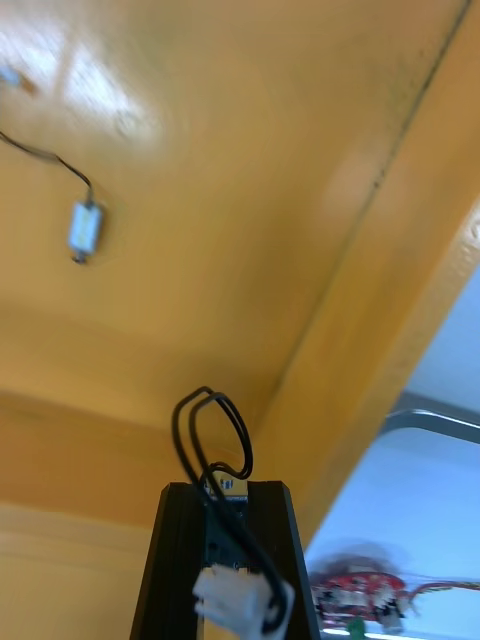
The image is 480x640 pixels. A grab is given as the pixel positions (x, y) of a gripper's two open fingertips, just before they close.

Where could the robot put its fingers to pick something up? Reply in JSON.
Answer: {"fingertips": [[50, 219], [120, 243]]}

